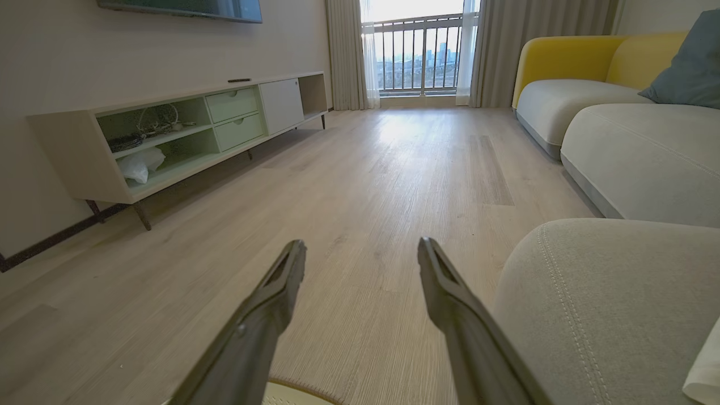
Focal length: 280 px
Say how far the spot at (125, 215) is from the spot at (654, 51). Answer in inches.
119.9 in

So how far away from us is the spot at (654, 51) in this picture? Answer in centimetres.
156.1 cm

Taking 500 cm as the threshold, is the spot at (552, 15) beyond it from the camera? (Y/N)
N

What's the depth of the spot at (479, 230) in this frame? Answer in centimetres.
103.0 cm

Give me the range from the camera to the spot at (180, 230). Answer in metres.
1.183 m

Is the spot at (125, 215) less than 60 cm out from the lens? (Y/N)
N

